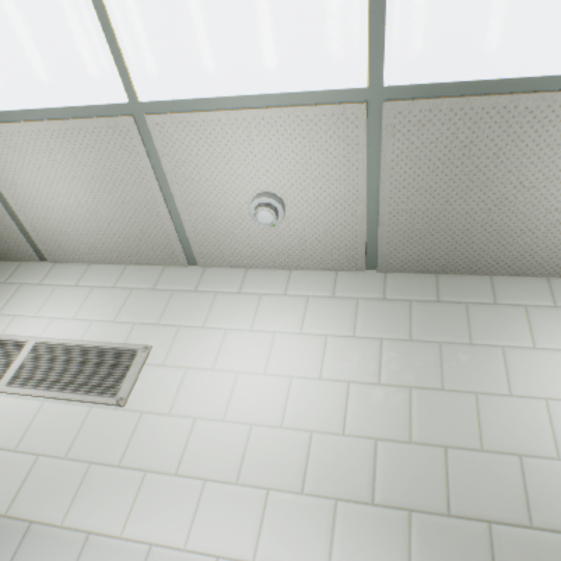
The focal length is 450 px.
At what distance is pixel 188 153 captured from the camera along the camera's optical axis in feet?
6.80

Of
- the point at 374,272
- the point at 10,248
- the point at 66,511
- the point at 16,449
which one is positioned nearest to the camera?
the point at 66,511

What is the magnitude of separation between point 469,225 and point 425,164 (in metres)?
0.38

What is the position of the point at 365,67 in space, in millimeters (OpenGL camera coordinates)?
(307, 761, -1690)

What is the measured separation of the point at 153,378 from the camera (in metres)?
2.03

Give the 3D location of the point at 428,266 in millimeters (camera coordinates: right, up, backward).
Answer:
(740, 62, -2260)

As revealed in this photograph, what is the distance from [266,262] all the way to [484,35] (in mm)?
1365

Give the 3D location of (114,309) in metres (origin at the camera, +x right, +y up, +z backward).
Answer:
(-0.90, -0.17, -2.41)

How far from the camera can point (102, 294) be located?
2511 mm

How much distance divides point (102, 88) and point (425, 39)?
128 centimetres

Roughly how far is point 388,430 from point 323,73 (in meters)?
1.37

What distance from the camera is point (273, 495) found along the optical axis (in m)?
1.57

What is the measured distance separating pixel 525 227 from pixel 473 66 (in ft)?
2.48

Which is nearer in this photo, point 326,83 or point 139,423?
point 326,83

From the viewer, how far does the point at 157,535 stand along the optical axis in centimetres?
152

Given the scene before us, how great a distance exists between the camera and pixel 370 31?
1.62m

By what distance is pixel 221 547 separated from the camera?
1.46 m

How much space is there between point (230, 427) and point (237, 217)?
103 centimetres

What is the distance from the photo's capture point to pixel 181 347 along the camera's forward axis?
215 cm

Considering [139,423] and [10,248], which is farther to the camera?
[10,248]

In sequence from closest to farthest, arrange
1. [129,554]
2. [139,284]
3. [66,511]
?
1. [129,554]
2. [66,511]
3. [139,284]

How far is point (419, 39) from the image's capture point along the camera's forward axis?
1.60 metres

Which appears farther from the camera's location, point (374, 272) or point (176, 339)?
point (374, 272)
